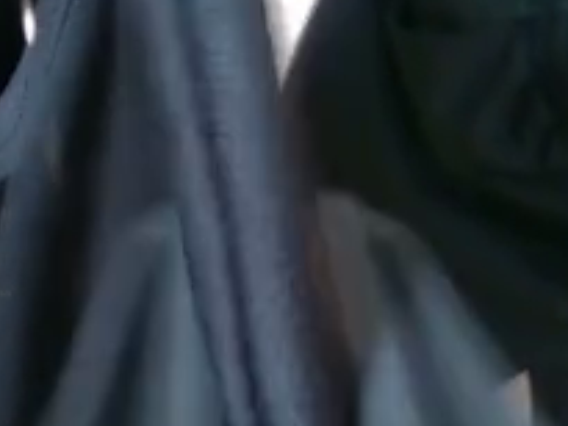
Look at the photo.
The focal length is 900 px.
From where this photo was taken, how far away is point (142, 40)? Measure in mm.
117 mm
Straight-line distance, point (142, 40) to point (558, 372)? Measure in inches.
24.8 in
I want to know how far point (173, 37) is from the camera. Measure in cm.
10.8 cm
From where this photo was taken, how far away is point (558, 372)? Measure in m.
0.689 m
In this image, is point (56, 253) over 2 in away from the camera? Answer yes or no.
yes
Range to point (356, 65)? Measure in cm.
60.8 cm
